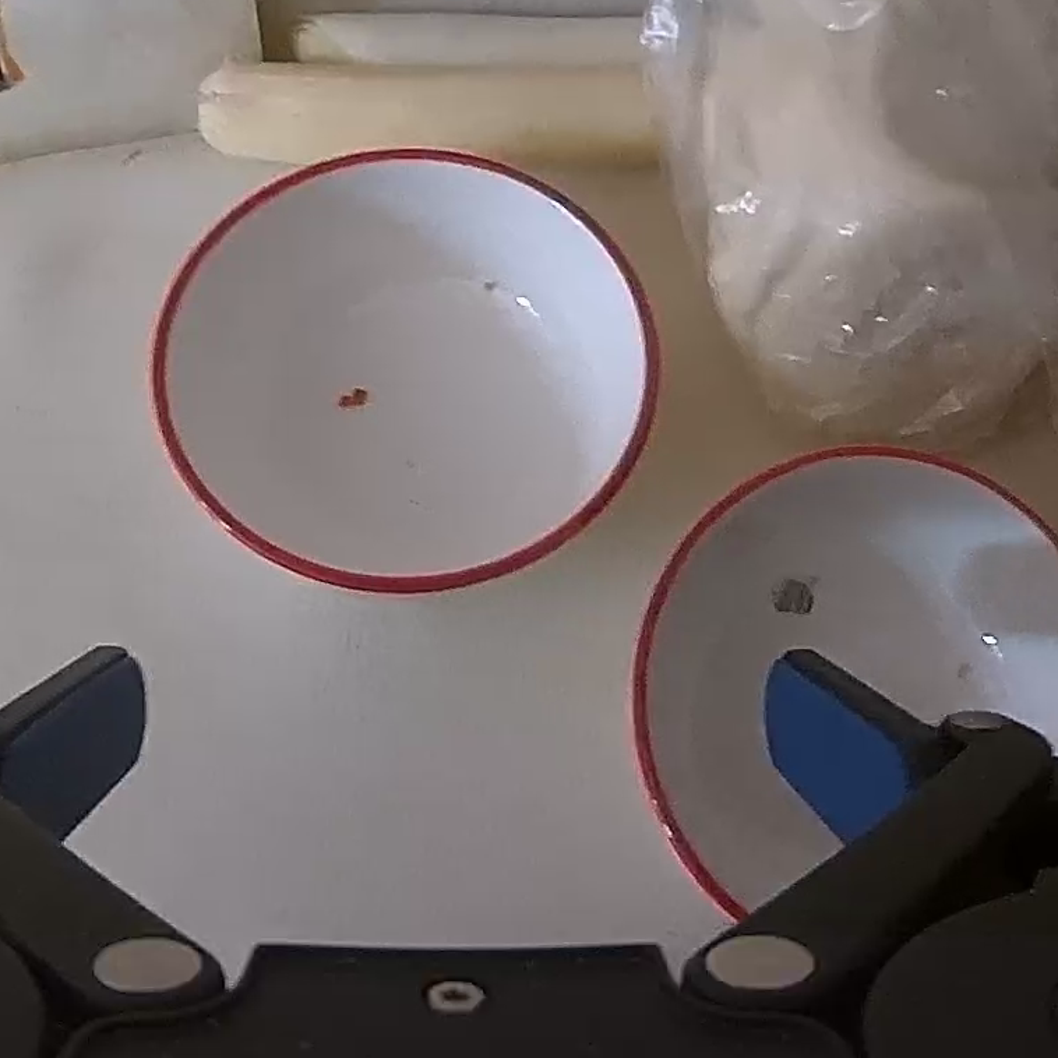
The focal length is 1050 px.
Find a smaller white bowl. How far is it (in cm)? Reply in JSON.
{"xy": [409, 362], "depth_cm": 22.0}
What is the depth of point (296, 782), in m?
0.185
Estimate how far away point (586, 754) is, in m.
0.187
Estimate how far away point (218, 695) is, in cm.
19.2
